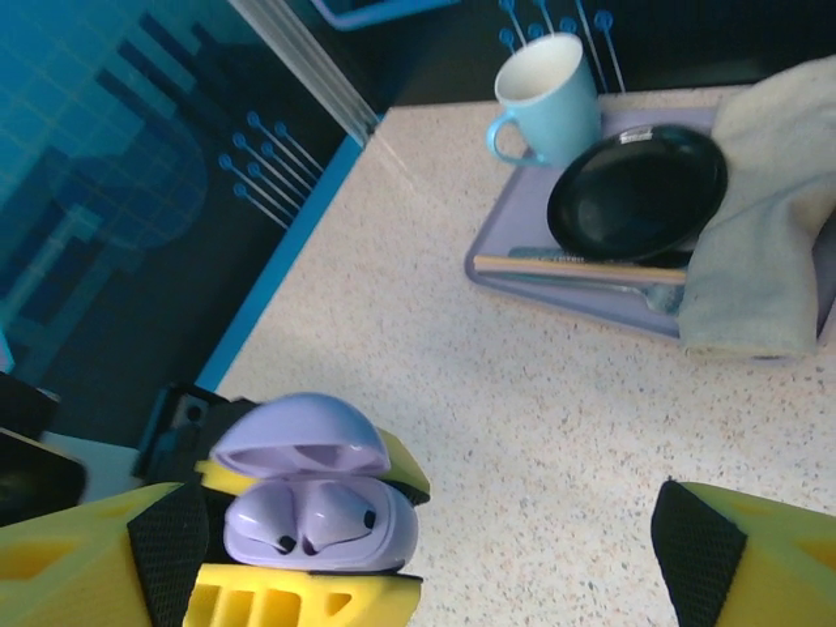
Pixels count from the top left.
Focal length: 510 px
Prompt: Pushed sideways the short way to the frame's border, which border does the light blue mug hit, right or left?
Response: Right.

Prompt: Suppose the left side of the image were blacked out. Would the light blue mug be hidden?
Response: No.

